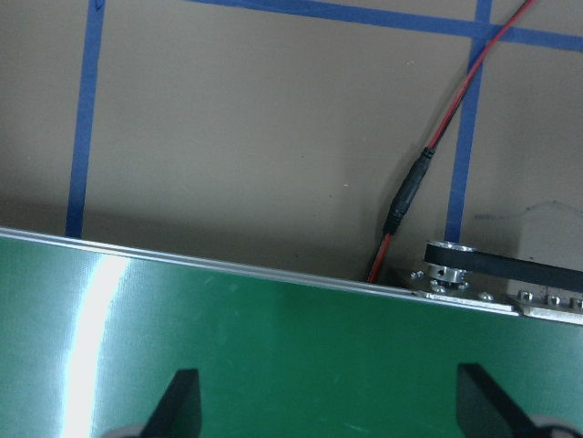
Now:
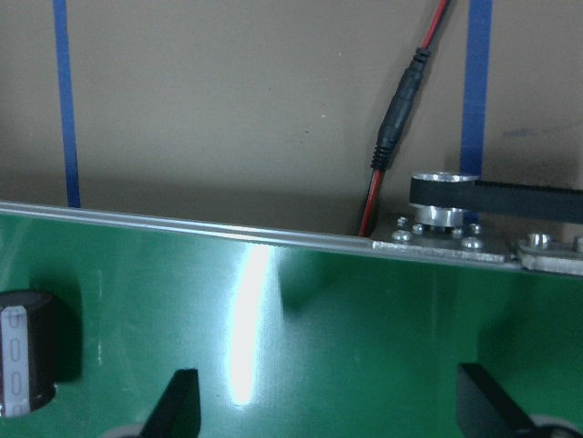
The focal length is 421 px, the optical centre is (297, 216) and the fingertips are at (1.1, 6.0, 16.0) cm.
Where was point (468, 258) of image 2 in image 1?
[485, 306]
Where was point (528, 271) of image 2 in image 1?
[525, 317]
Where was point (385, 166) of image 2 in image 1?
[395, 231]
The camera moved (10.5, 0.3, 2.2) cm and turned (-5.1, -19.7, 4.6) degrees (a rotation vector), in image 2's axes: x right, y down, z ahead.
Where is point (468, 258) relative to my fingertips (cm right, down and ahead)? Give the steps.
In image 1: (485, 306)
Lens distortion: small
With the camera's turn undone = (485, 306) rotated by (5.1, 19.7, -4.6) degrees = (702, 260)
Parallax in x = 702 - 468 = 234 px
Pixels from centre = 702 - 297 = 405 px
Depth = (focal length · move right - pixels from centre · move ahead) / parallax = (421 · 10.5 - 405 · 2.2) / 234 = (4420.5 - 891) / 234 = 3529.5 / 234 = 15.1 cm
Right of the camera = (x - centre x) · depth / focal length = (468 - 297) · 15.1 / 421 = 6.1 cm
Down from the camera = (y - centre y) · depth / focal length = (258 - 216) · 15.1 / 421 = 1.5 cm
Offset = (right, down, depth) - fingertips = (6.1, 1.5, 15.1) - (1.1, 6.0, 16.0) = (5.0, -4.5, -0.9) cm
Would closing now pinch that exact spot? no
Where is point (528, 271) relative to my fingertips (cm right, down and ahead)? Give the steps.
In image 1: (525, 317)
Lens distortion: small
With the camera's turn undone = (525, 317) rotated by (5.1, 19.7, -4.6) degrees = (768, 272)
Parallax in x = 768 - 528 = 240 px
Pixels from centre = 768 - 297 = 471 px
Depth = (focal length · move right - pixels from centre · move ahead) / parallax = (421 · 10.5 - 471 · 2.2) / 240 = (4420.5 - 1036.2) / 240 = 3384.3 / 240 = 14.1 cm
Right of the camera = (x - centre x) · depth / focal length = (528 - 297) · 14.1 / 421 = 7.7 cm
Down from the camera = (y - centre y) · depth / focal length = (271 - 216) · 14.1 / 421 = 1.8 cm
Offset = (right, down, depth) - fingertips = (7.7, 1.8, 14.1) - (1.1, 6.0, 16.0) = (6.6, -4.2, -1.9) cm
Would closing now pinch that exact spot? no
